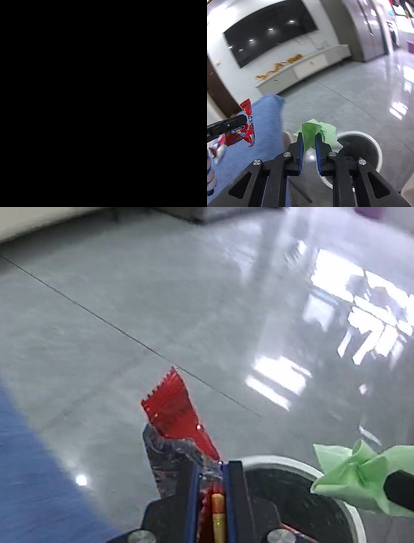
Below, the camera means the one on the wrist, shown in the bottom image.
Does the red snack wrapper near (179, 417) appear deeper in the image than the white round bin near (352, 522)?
no
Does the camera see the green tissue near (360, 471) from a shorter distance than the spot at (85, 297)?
yes
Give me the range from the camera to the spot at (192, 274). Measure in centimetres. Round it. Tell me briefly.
Along the camera's viewing axis, the spot at (192, 274) is 142 centimetres out.
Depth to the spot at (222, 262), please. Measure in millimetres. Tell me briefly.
The spot at (222, 262) has a depth from the camera of 1556 millimetres.
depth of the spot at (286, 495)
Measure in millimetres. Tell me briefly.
From where the picture was taken, the spot at (286, 495) is about 520 millimetres away.
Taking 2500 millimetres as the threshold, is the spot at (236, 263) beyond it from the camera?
no
